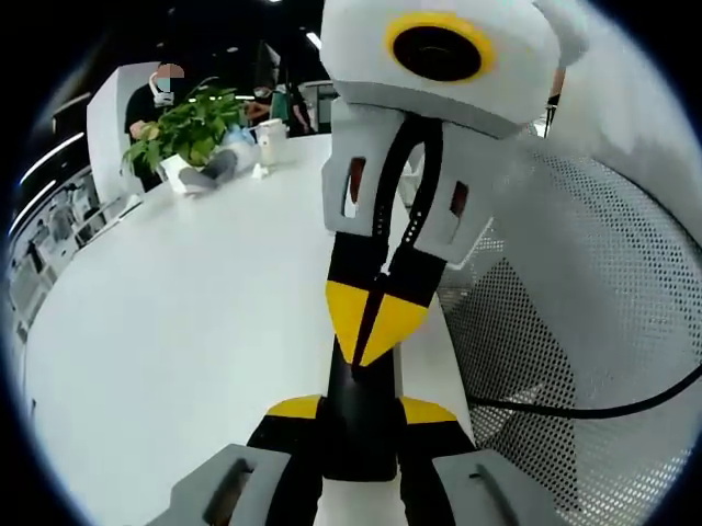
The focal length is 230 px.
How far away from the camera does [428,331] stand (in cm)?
15.9

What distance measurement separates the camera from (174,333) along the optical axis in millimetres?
149

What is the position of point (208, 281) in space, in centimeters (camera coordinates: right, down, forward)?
(-15.8, -0.3, 20.0)

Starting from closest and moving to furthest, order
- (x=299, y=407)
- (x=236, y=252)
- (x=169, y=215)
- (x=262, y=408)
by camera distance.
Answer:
1. (x=299, y=407)
2. (x=262, y=408)
3. (x=236, y=252)
4. (x=169, y=215)

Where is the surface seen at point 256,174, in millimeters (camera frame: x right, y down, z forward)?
(-257, -262, 470)

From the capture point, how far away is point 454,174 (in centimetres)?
7.8

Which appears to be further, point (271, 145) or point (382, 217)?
point (271, 145)

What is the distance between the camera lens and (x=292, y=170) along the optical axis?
1.659 ft

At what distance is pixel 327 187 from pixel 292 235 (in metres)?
0.19

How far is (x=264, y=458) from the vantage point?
2.02 inches

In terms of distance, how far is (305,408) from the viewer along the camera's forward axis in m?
0.09

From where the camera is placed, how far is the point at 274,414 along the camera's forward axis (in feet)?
0.26

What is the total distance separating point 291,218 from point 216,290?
14.8 cm

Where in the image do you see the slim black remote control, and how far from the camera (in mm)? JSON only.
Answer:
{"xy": [360, 422], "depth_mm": 94}

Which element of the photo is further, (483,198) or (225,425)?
(225,425)

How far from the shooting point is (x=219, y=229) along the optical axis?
0.28 m

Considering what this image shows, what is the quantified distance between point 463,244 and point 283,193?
37.2 cm

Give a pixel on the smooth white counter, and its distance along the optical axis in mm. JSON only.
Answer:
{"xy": [176, 329], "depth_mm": 152}

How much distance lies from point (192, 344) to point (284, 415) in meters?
0.12
